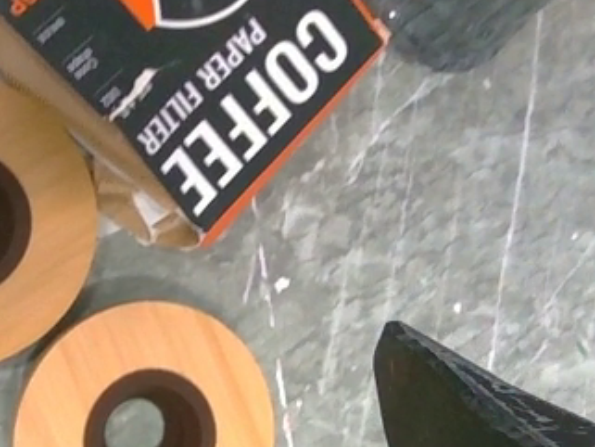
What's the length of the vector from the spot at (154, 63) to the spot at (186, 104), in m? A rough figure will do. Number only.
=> 0.02
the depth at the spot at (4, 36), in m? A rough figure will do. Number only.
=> 0.30
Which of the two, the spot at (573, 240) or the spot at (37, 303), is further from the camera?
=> spot at (573, 240)
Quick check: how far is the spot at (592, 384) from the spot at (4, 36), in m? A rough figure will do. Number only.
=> 0.39
